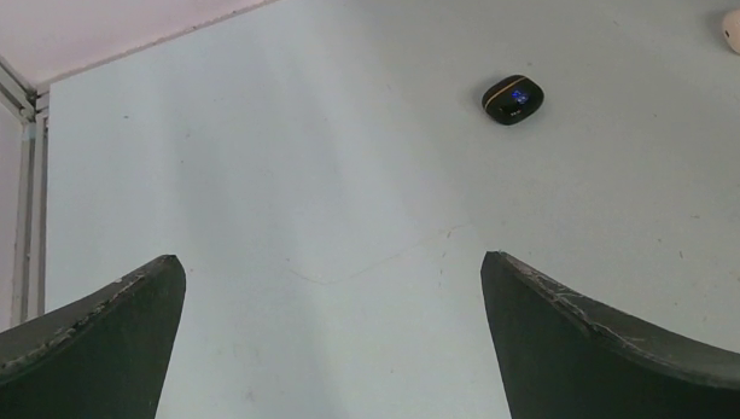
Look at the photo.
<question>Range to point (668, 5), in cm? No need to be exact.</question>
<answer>55 cm</answer>
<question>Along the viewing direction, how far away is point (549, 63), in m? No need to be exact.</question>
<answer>0.53 m</answer>
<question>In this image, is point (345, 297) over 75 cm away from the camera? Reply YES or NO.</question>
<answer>NO</answer>
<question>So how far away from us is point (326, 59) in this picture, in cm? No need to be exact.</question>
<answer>58 cm</answer>
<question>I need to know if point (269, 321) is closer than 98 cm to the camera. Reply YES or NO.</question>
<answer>YES</answer>
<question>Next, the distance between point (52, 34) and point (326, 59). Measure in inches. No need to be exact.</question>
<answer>14 in</answer>
